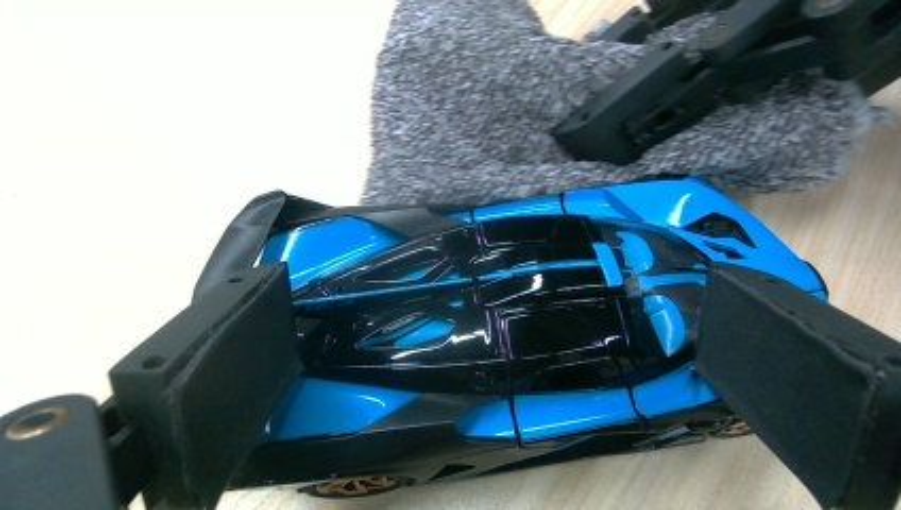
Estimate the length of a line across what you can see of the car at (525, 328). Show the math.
Physical size ≈ 6.3 cm
Edge pixels: (520, 201), (532, 464)
Size in pixels = sqrt((532 - 520)^2 + (464 - 201)^2) = 263 px
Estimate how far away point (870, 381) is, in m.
0.055
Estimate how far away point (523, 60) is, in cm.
12.8
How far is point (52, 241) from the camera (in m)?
0.150
